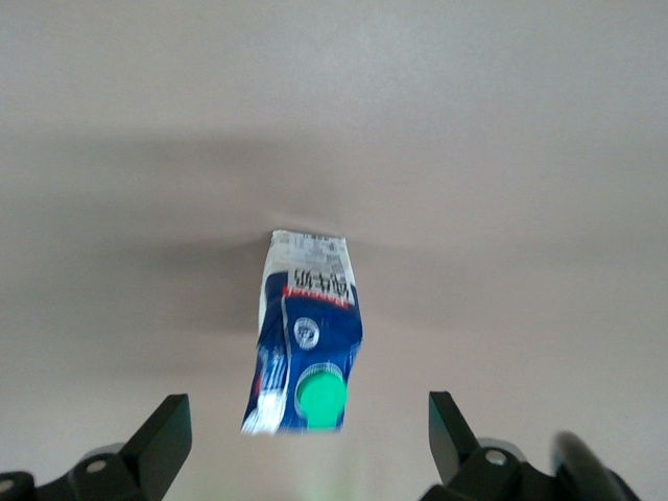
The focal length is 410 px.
Is the pointing axis of your fingers within 0.02 m of the green cap? Write 1 for yes and 0 for no. -> 0
